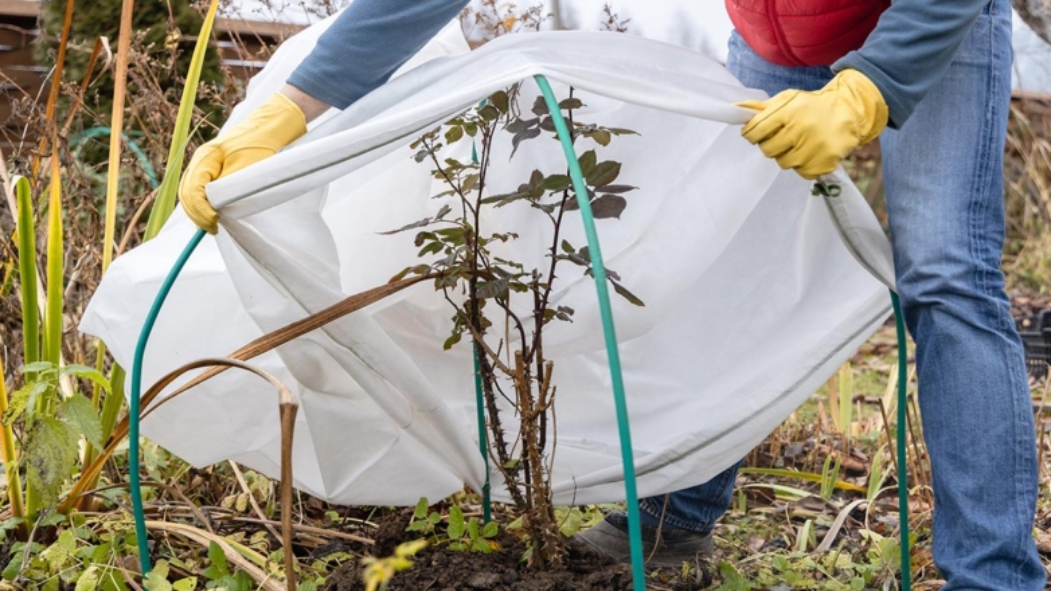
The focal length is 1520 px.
Do you know how wide the yellow work glove at (817,124) is? Roughly is fine. Write numbers in words. Answer: Eleven centimetres
Estimate the physical length of the yellow glove cuff at (862,102) from the picture. Roughly is fine. Write numbers in words. Answer: Ten centimetres
which one closer to camera, the shoe at (664,546) or the white fleece garden cover? Answer: The white fleece garden cover
Along the viewing direction, how far away is the yellow glove cuff at (862,102)? Roughly is fine. Write numbers in words. Answer: Two hundred five centimetres
